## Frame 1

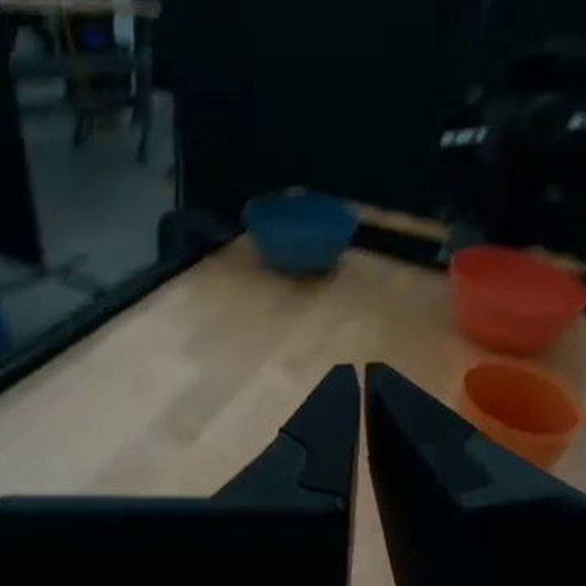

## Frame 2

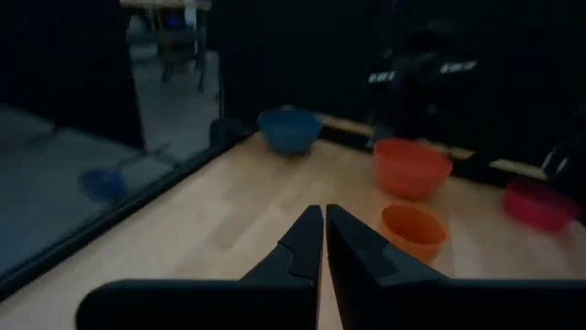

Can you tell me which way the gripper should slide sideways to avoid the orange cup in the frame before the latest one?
Left.

